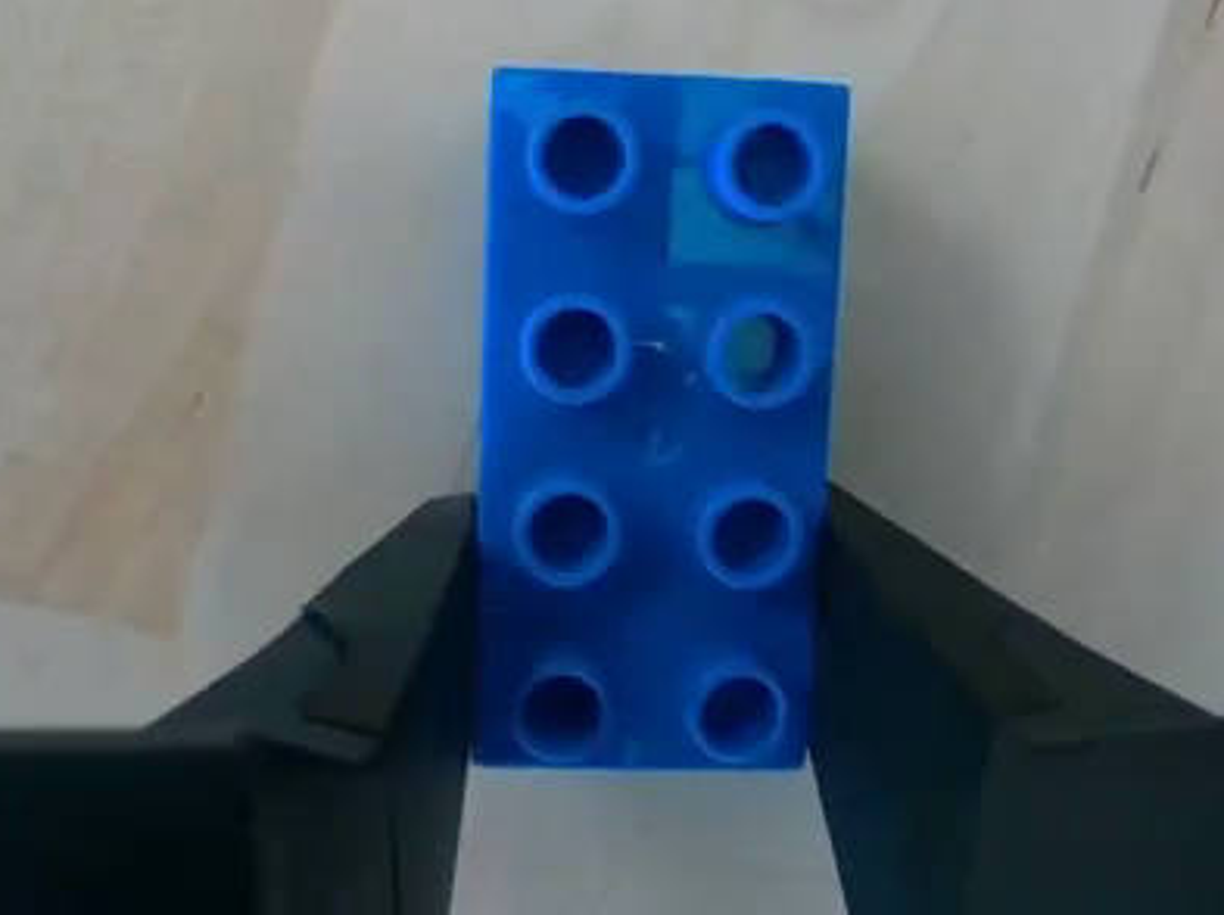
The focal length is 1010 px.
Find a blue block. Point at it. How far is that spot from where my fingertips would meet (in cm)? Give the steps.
Where the fingertips would meet: at (632, 540), depth ≈ 11.0 cm
Blue block: at (668, 172), depth ≈ 8.6 cm
Ahead = object depth - fingertip depth = 8.6 - 11.0 = -2.4 cm
Right of the fingertips ≈ 0.1 cm
Down from the fingertips ≈ -3.5 cm
Distance = sqrt(ahead^2 + right^2 + down^2) = sqrt((-2.4)^2 + 0.1^2 + (-3.5)^2) = 4.2 cm
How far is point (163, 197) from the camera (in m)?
0.104
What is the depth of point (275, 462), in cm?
10.8
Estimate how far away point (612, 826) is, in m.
0.115
